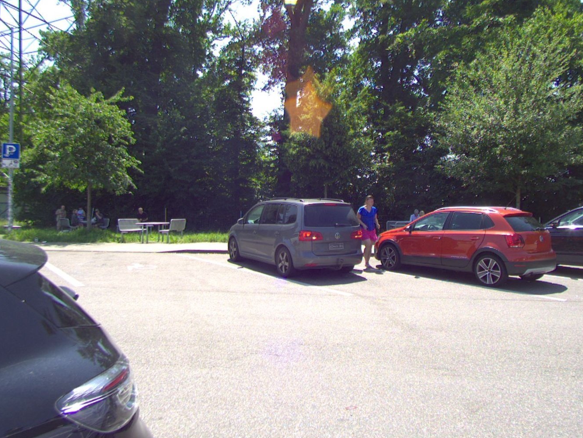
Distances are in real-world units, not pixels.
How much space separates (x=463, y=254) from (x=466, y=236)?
354 mm

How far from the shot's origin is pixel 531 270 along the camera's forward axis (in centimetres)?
806

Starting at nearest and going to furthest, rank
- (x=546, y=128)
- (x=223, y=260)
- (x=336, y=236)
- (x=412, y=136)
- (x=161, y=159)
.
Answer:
(x=336, y=236), (x=223, y=260), (x=546, y=128), (x=412, y=136), (x=161, y=159)

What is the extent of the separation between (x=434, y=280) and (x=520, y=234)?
174cm

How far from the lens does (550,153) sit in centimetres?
1602

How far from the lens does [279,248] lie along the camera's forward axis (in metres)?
9.57

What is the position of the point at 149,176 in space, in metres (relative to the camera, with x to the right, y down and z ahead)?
(-8.46, -2.45, 25.78)

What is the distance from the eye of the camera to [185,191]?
27.6 meters

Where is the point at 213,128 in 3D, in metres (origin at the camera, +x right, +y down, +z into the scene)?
(-5.28, -5.88, 29.22)

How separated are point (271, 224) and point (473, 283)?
167 inches

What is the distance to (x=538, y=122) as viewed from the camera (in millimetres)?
16340

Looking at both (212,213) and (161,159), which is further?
(212,213)

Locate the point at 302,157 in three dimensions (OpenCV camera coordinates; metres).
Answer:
(0.46, -2.44, 17.89)

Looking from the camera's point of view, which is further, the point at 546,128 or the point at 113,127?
the point at 113,127

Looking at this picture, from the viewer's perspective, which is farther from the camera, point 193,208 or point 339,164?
point 193,208

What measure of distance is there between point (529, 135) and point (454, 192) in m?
7.79

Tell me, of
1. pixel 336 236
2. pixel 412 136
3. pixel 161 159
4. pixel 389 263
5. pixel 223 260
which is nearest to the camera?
pixel 336 236

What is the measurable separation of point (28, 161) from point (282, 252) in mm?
28118

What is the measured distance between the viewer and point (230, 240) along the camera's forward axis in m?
11.8

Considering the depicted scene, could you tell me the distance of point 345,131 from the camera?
59.0ft

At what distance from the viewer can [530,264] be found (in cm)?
814

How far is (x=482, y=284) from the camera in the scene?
334 inches

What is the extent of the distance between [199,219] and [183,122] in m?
6.09
